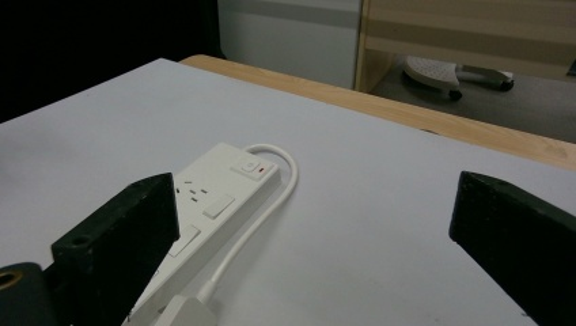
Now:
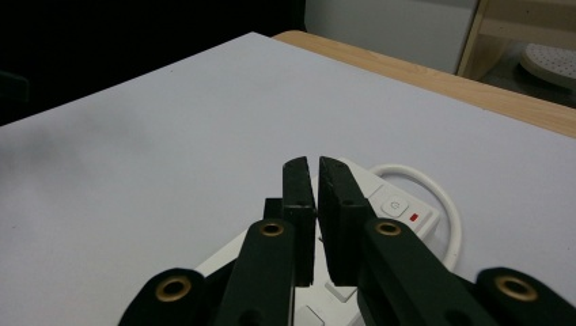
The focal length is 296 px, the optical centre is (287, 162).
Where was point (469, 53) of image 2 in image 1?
[361, 65]
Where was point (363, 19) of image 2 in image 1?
[272, 40]
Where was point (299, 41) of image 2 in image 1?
[202, 64]
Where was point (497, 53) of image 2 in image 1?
[387, 63]
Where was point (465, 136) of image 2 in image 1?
[311, 122]
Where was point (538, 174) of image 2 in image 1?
[350, 139]
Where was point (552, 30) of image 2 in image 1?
[414, 44]
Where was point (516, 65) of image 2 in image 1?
[402, 72]
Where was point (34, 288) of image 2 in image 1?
out of view
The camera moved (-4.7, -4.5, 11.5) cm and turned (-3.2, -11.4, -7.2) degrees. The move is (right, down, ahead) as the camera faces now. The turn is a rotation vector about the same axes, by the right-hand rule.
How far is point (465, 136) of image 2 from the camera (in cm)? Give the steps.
Same point in image 1: (311, 122)
Lens distortion: small
Corrected for the turn = (311, 122) rotated by (3.2, 11.4, 7.2) degrees = (379, 110)
Parallax in x = 379 - 465 = -86 px
Pixels from centre = 379 - 287 = 92 px
Depth = (focal length * move right - pixels from centre * move ahead) / parallax = (296 * (-4.7) - 92 * 11.5) / (-86) = (-1391.2 - 1058) / (-86) = -2449.2 / (-86) = 28.5 cm
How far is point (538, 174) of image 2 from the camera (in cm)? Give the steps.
Same point in image 1: (350, 139)
Lens distortion: small
Corrected for the turn = (350, 139) rotated by (3.2, 11.4, 7.2) degrees = (419, 133)
Parallax in x = 419 - 538 = -119 px
Pixels from centre = 419 - 287 = 132 px
Depth = (focal length * move right - pixels from centre * move ahead) / parallax = (296 * (-4.7) - 132 * 11.5) / (-119) = (-1391.2 - 1518) / (-119) = -2909.2 / (-119) = 24.4 cm
